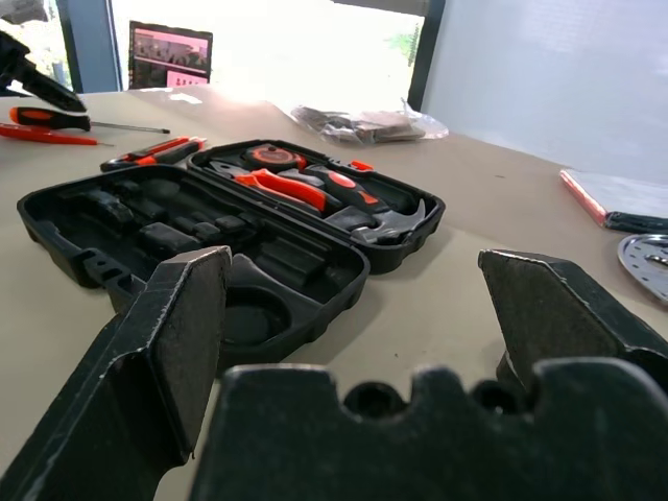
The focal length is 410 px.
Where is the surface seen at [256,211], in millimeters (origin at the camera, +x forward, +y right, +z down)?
(332, -57, -29)

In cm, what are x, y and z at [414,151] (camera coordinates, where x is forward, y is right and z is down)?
(62.7, 13.5, -14.7)

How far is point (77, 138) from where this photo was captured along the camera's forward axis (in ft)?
1.497

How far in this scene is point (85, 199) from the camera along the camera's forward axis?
0.314 m

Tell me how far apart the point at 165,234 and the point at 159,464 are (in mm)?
235

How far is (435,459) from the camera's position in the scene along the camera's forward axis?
0.142 ft

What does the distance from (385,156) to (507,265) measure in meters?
0.524

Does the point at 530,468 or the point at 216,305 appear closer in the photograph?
the point at 530,468

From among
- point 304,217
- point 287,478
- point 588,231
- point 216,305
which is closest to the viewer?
point 287,478

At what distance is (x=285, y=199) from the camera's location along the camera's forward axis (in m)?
0.348

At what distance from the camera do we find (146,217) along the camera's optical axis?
0.320 meters

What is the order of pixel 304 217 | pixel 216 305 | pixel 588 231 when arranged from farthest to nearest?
pixel 588 231 > pixel 304 217 > pixel 216 305

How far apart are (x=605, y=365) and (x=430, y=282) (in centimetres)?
26.7

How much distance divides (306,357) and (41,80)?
1.507 ft

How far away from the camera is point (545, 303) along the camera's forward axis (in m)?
0.075

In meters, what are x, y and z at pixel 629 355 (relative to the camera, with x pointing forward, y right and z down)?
(0.058, 0.043, 0.015)

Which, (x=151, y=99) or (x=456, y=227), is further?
(x=151, y=99)

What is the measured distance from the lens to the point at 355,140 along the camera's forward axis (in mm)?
615

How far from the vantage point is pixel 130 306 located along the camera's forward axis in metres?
0.066

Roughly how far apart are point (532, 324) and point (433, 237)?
0.321 metres

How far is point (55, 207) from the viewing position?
304mm

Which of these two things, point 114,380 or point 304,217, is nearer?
point 114,380

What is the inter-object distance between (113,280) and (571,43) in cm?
102.5
